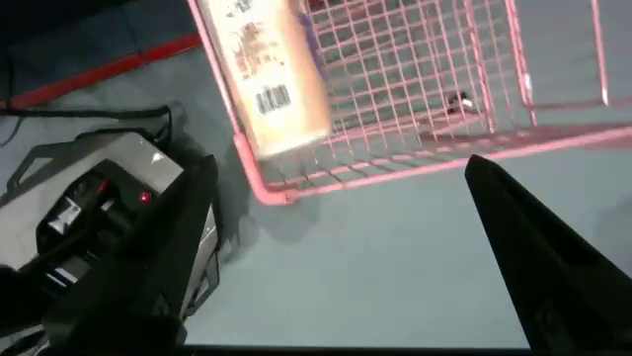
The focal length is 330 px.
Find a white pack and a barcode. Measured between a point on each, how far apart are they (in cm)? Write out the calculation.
White pack: at (265, 59), depth: about 27.5 cm
Barcode: at (272, 100), depth: about 28.1 cm
Gap in the image plane: about 3.4 cm
Depth gap = 28.1 - 27.5 = 0.6 cm
Total distance = sqrt(gap in the image plane^2 + depth gap^2) = sqrt(3.4^2 + 0.6^2) = 3.5 cm
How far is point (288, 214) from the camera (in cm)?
109.4
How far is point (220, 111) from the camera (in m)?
1.003
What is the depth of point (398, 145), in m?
0.999
